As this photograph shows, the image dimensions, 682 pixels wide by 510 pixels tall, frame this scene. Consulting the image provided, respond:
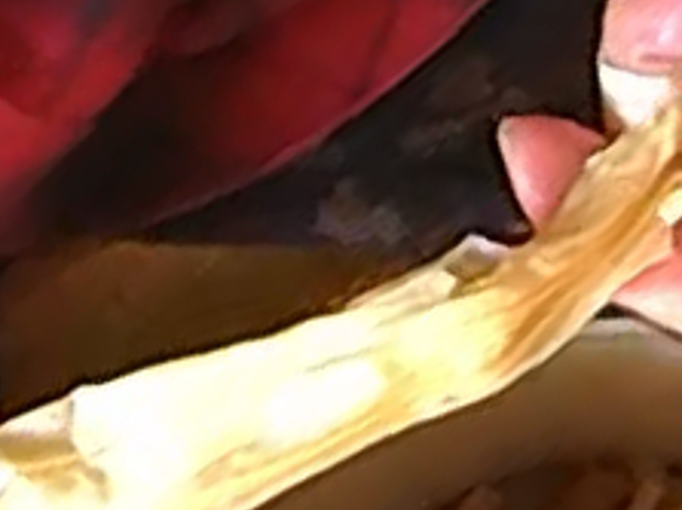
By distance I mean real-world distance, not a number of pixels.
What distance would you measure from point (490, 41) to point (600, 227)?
0.444ft

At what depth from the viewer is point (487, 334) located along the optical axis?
0.22 metres

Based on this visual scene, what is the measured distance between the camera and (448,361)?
8.74 inches

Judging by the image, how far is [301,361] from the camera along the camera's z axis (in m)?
0.23

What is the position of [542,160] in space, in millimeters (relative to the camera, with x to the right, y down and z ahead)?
(26, -12, 233)

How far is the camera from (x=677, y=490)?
70.7 cm

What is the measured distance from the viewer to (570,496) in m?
0.71

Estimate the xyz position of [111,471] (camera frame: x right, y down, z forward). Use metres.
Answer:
(-0.029, 0.028, 0.236)

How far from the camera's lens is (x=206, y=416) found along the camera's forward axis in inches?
9.08

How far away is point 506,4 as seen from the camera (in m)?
0.35

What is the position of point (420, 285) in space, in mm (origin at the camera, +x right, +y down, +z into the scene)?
(10, 4, 221)

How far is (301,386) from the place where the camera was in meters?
0.23

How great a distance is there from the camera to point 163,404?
9.13 inches
